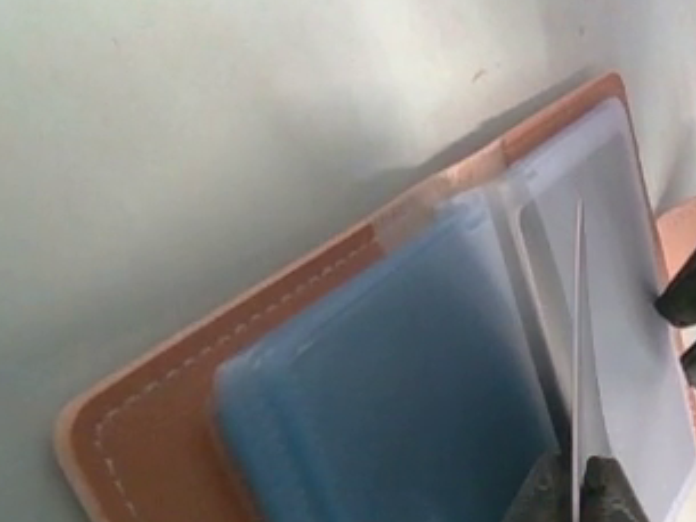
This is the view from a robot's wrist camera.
how far away is pixel x=309, y=420 from the camera in this shot

12.6 centimeters

From where the camera sits, does pixel x=37, y=30 lie nearer than pixel x=233, y=126? Return a boolean.

true

the camera and pixel x=407, y=199 more than 8 centimeters apart? Return a boolean.

true

So how far is pixel x=233, y=126 from pixel x=304, y=156?

1.3 centimeters

Depth of pixel x=608, y=251 from the viewer?

20.0 centimeters

What's the straight distance from pixel x=37, y=30 over to pixel x=309, y=420?

5.3 centimeters

